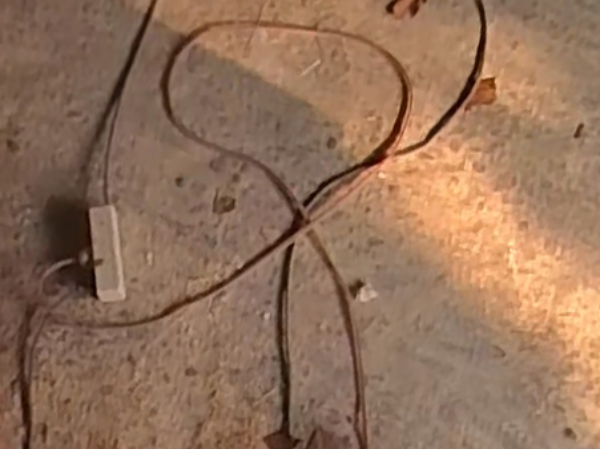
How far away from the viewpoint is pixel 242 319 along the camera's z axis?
58.70 inches

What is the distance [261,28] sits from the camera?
174.3 centimetres

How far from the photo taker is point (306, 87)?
1698mm

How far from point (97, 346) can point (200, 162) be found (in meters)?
0.39

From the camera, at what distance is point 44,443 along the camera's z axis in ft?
4.58

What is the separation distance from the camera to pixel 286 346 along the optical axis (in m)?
1.48

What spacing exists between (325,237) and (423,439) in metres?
0.39

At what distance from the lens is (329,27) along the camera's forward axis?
1725 millimetres

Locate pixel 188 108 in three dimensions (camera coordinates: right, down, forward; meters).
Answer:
(-0.220, -0.228, 1.727)

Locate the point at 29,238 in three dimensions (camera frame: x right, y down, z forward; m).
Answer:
(-0.477, 0.026, 1.542)

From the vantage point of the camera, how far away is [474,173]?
5.295ft

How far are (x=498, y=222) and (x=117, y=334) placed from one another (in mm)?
706

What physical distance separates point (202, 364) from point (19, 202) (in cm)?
45.6

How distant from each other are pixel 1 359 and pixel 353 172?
69.0 centimetres

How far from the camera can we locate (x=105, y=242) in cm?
147.7

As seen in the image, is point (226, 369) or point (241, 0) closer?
point (226, 369)

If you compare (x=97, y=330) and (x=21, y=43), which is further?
(x=21, y=43)

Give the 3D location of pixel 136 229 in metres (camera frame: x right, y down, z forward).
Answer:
(-0.294, 0.009, 1.569)

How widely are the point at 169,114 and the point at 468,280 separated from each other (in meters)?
0.65

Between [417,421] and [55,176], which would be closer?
[417,421]

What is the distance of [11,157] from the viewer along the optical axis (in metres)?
1.65
